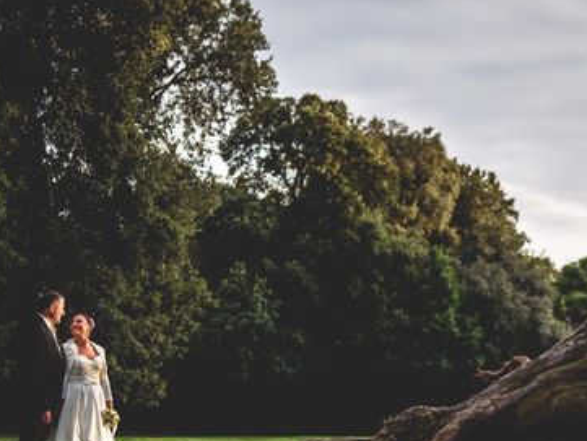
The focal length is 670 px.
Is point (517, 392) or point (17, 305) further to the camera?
point (17, 305)

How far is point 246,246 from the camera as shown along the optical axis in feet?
130

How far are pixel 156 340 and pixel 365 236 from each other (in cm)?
1851

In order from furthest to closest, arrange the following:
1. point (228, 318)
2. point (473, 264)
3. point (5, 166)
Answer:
1. point (473, 264)
2. point (228, 318)
3. point (5, 166)

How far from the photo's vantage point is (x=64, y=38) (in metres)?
17.5

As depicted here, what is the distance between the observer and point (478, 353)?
40.9 metres

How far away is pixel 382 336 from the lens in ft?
130

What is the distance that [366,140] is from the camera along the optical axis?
125ft

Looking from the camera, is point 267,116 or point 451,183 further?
point 451,183

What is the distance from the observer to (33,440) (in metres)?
9.18

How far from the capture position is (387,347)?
39965mm

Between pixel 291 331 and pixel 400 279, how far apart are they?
7.35 metres

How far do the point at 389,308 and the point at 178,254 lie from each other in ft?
70.1

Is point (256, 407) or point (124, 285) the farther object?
point (256, 407)

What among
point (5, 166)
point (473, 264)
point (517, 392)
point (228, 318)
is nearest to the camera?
point (517, 392)

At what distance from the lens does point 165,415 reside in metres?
40.4

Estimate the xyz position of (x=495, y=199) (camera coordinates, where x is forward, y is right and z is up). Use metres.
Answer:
(50.95, 15.61, 1.63)

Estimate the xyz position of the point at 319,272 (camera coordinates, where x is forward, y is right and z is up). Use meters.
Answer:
(39.88, 1.59, -3.13)

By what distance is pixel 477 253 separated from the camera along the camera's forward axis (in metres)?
45.7

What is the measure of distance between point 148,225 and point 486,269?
1139 inches

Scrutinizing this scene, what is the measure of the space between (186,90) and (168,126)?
6.04 ft

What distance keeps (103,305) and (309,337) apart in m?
20.3

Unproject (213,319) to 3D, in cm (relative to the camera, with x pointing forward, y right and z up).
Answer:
(3622, -421, -535)
